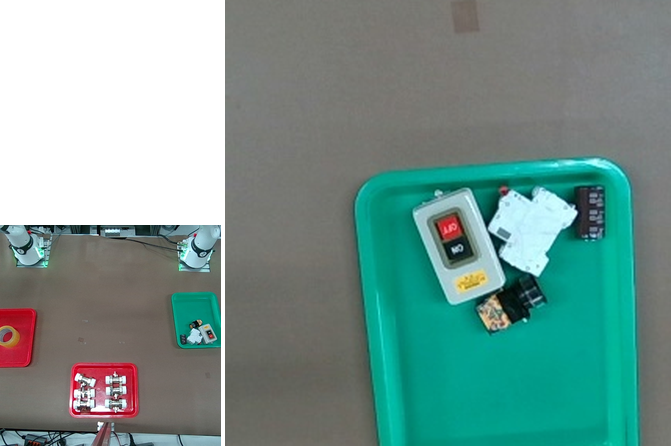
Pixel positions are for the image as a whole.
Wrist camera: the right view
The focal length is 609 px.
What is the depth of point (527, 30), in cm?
58.0
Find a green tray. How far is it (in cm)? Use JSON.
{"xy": [502, 424], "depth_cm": 64.5}
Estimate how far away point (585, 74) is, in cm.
58.8
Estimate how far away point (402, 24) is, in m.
0.58
